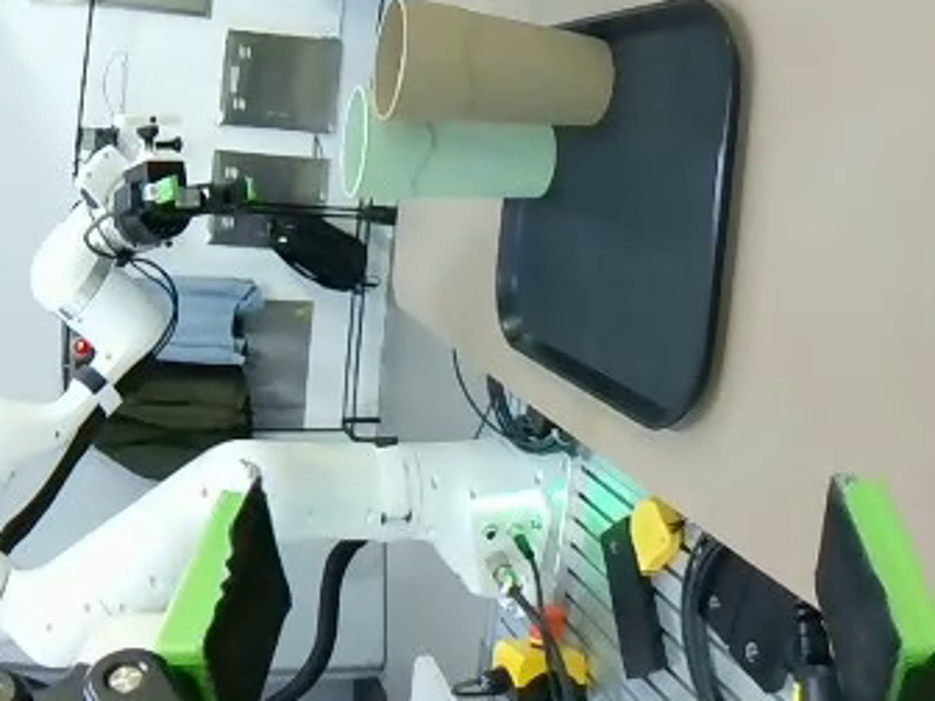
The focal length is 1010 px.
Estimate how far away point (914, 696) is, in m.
0.088
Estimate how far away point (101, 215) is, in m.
1.073
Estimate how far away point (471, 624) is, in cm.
344.2
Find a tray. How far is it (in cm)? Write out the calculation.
Position in the image: (613, 262)
Edge pixels: (598, 396), (636, 9)
Size in the image = √((636 − 598)² + (396 − 9)²) = 389 px
True size ≈ 26.4 cm
Depth = focal length × true size / size in the image = 1010 × 26.4 / 389 = 68.5 cm
